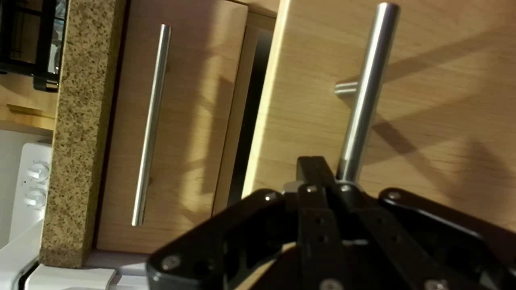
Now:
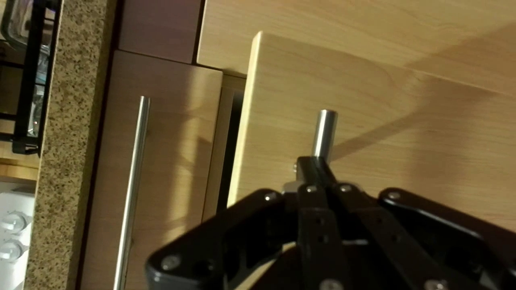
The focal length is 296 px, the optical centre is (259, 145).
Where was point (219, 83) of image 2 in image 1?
[244, 19]
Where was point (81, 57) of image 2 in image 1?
out of view
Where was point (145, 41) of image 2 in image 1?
out of view
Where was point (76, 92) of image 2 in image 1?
[95, 16]
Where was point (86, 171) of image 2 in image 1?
[105, 102]
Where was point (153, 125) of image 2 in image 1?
[173, 60]
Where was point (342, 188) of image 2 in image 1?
on the gripper
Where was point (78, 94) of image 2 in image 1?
[97, 18]
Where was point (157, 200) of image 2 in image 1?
[176, 140]
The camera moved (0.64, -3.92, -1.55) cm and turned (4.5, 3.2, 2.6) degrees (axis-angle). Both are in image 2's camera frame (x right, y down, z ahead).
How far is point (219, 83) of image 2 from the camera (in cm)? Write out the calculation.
Match in image 1: (244, 19)
Lens distortion: small
Without the rotation = (244, 19) rotated by (-4.5, -3.2, -2.6) degrees = (223, 46)
Shift in y = 46 − 83 = -37 px
Pixels from centre = 46 − 145 = -99 px
Depth = (focal length × move down − pixels from centre × move ahead) / shift = (296 × (-3.92) − (-99) × (-1.55)) / (-37) = (-1160.32 − 153.45) / (-37) = -1313.77 / (-37) = 35.5 cm
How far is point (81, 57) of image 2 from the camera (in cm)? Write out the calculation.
Match in image 1: out of view, so can't triangulate
Depth by eye ≈ 28.9 cm
